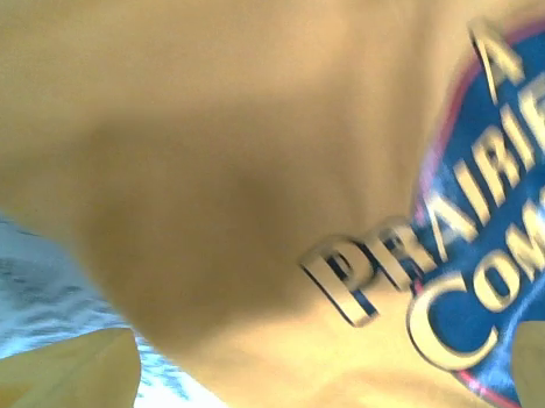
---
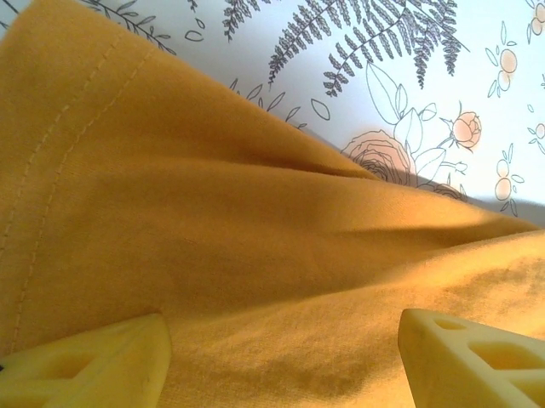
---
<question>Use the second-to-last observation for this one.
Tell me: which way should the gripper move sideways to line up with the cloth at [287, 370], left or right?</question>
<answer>left</answer>
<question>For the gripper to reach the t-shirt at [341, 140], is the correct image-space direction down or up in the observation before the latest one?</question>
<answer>up</answer>
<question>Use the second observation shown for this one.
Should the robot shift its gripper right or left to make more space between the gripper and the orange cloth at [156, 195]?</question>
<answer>right</answer>
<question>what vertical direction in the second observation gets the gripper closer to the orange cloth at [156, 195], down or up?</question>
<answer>up</answer>
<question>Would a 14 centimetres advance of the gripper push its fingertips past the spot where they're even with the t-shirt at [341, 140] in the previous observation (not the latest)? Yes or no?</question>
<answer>Yes</answer>
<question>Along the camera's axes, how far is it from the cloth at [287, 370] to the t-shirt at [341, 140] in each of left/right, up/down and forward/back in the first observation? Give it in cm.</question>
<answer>2.0 right; 8.6 up; 0.2 back</answer>
